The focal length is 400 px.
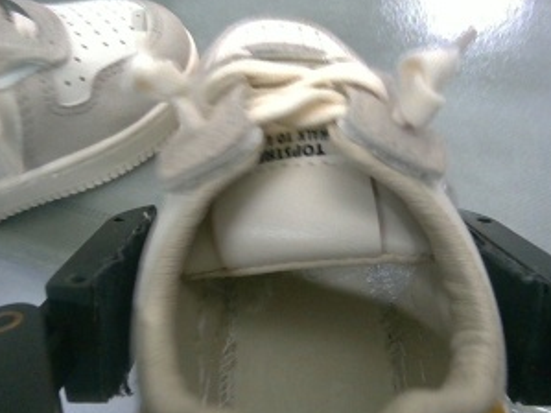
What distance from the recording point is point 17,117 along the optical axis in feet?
0.38

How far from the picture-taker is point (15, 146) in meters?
0.12

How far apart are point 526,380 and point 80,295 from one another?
75mm

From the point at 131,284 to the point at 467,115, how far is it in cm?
14.3

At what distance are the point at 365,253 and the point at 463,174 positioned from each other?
101 millimetres

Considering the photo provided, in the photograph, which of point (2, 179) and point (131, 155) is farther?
point (131, 155)

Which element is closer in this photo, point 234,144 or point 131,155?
point 234,144

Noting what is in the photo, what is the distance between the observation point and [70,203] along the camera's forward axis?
148 mm

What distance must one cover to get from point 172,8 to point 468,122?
0.485 ft

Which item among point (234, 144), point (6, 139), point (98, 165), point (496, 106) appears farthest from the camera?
point (496, 106)

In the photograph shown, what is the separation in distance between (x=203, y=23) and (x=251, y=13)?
23 mm

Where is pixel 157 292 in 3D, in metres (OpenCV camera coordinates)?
(-0.020, 0.014, 0.066)

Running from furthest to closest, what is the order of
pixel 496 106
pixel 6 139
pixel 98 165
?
pixel 496 106 > pixel 98 165 > pixel 6 139

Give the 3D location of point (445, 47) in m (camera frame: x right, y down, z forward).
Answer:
(0.074, -0.070, 0.177)

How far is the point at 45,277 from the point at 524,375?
14.0 cm

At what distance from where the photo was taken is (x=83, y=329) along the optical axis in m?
0.07

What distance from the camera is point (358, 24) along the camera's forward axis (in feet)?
0.61

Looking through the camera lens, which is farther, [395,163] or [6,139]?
[6,139]

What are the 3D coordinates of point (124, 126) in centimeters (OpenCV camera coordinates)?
(-5.3, -2.8, 13.9)

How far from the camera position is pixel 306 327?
3.20 inches

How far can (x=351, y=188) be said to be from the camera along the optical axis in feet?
0.22

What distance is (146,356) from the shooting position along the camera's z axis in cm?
6.2

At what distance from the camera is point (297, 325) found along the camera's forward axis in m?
0.08
